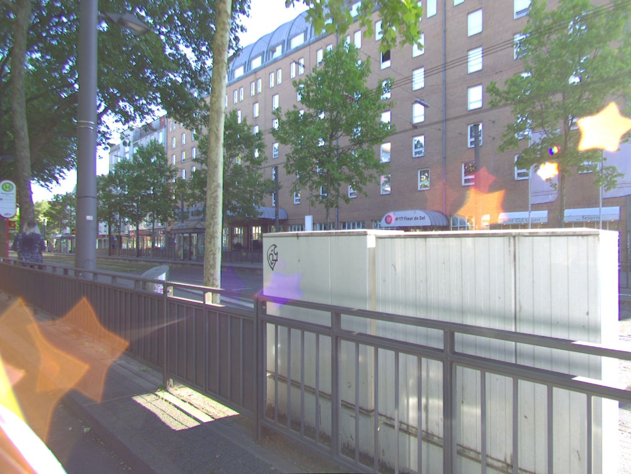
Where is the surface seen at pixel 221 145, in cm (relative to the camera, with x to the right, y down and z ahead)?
(-101, -95, 428)

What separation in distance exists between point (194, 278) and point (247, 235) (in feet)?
97.7

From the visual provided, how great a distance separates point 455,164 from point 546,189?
938 centimetres

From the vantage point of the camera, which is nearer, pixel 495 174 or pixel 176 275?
pixel 176 275

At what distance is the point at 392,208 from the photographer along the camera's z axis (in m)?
34.0

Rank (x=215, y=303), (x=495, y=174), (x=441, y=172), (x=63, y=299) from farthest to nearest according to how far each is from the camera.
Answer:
(x=441, y=172), (x=495, y=174), (x=215, y=303), (x=63, y=299)

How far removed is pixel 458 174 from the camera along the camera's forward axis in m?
29.8

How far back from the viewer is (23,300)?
328 inches

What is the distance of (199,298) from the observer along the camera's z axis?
1029 cm

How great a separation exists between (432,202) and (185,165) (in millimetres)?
43347

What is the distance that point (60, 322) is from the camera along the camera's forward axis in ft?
22.8

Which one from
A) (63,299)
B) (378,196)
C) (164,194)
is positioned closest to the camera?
(63,299)

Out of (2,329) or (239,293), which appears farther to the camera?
(239,293)

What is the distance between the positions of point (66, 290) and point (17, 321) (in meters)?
1.99

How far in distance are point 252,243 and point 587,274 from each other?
129 ft

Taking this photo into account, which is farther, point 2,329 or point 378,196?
point 378,196

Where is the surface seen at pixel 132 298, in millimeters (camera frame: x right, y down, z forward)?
(-4651, 1509, 10259)

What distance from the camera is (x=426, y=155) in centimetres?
3172

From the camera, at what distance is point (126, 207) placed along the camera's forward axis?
149 ft

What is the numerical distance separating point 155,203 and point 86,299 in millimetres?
36597

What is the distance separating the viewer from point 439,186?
101 ft

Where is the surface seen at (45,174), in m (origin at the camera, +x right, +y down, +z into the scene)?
(-27.00, -6.07, 40.68)

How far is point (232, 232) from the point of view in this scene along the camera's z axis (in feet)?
173
